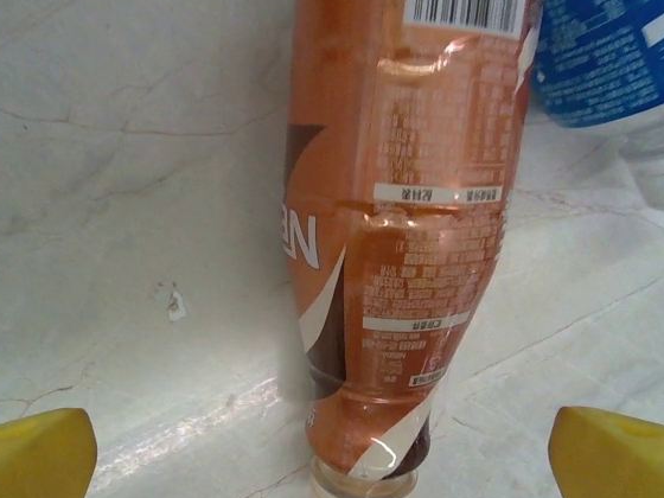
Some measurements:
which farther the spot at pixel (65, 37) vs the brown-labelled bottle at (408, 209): the spot at pixel (65, 37)
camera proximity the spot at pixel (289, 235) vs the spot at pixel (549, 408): the spot at pixel (289, 235)
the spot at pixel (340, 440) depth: 12 cm
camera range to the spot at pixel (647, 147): 15 cm
